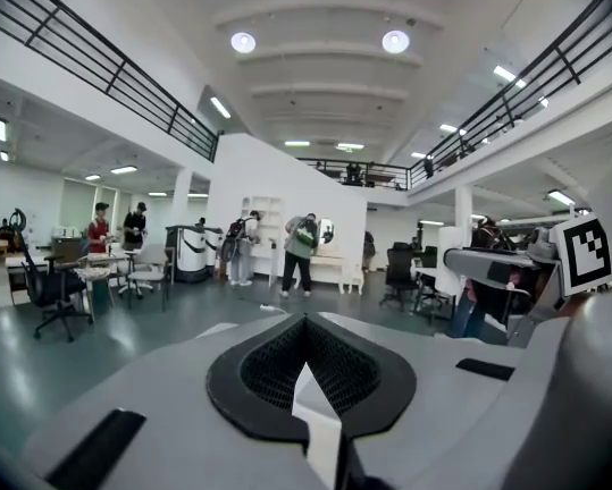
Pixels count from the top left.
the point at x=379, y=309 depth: 253.9 cm
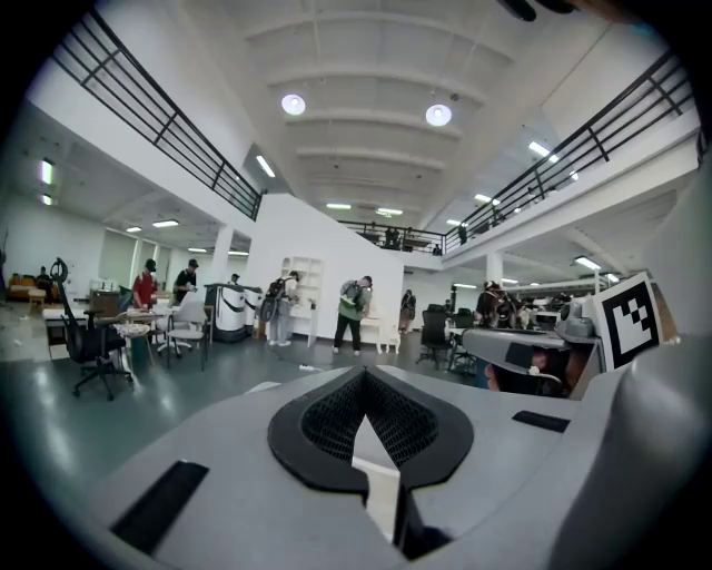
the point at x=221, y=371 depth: 150.2 cm
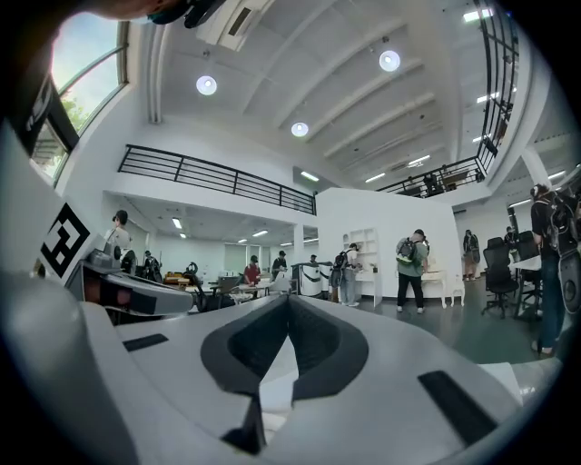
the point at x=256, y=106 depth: 348.3 cm
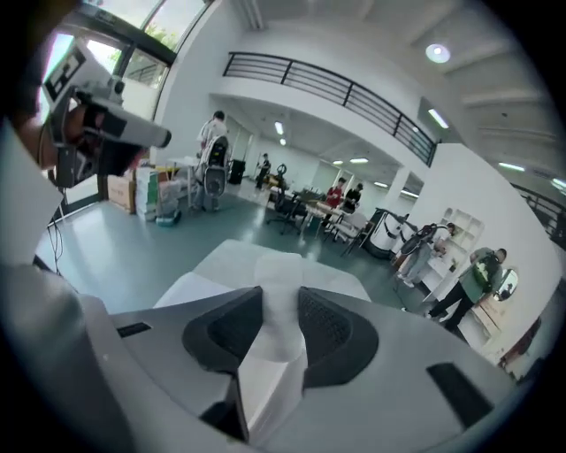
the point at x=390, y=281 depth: 186.8 cm
